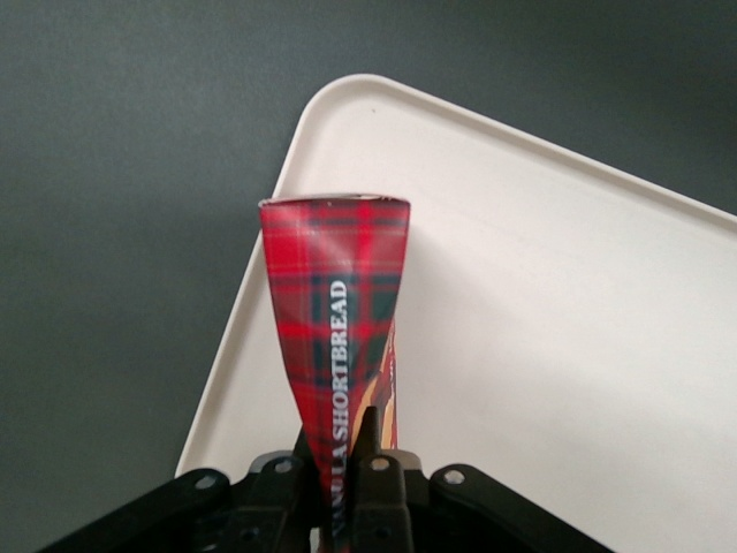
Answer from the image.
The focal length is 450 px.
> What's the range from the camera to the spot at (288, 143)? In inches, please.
9.2 inches.
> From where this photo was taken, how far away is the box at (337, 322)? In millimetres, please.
109 millimetres.
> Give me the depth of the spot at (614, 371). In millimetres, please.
242 millimetres.
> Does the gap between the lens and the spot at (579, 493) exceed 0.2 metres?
Yes.
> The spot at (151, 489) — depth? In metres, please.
0.250 metres.
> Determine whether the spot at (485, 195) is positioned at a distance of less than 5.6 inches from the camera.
No.
